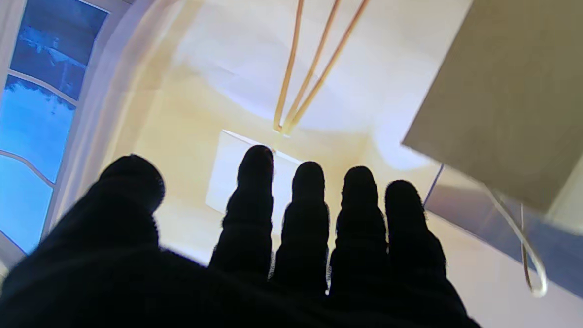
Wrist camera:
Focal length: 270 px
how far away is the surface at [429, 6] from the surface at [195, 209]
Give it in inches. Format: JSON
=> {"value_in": 24.3}
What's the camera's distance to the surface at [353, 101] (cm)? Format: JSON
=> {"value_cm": 53.9}
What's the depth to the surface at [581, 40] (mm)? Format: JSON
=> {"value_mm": 132}
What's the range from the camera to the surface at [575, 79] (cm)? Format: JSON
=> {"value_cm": 13.2}
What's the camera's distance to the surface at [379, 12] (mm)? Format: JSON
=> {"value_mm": 483}
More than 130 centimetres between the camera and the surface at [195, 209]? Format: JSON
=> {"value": false}
